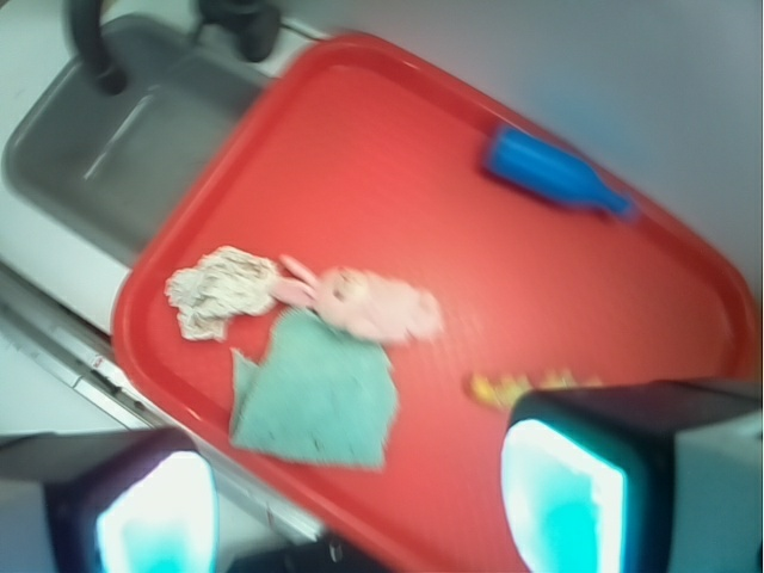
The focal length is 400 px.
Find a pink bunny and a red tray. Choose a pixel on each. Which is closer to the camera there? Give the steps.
Pink bunny: at (377, 309), depth ≈ 23.3 cm
Red tray: at (351, 167), depth ≈ 28.4 cm
Depths: 23.3 < 28.4
Answer: pink bunny
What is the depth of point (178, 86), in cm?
29.3
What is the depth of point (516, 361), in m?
0.265
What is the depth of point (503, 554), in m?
0.242
